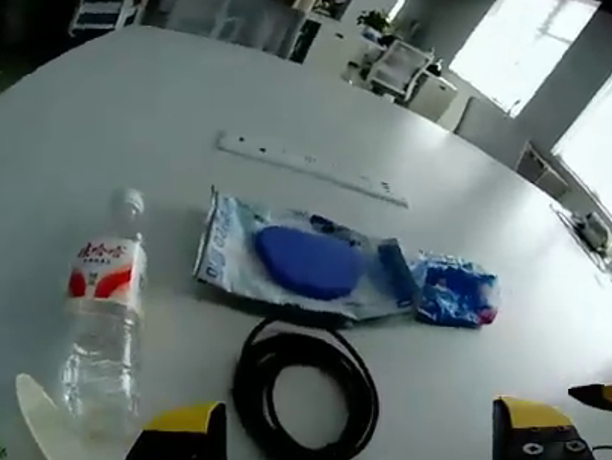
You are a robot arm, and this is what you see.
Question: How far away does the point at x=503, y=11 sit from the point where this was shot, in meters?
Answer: 2.901 meters

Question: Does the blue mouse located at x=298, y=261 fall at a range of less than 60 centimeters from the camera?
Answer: yes

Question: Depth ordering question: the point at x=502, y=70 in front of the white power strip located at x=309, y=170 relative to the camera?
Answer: no

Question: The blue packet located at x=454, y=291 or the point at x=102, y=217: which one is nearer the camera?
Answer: the point at x=102, y=217

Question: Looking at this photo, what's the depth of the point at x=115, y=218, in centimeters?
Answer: 21.6 centimeters

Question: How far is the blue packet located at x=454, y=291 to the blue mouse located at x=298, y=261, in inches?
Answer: 7.6 inches

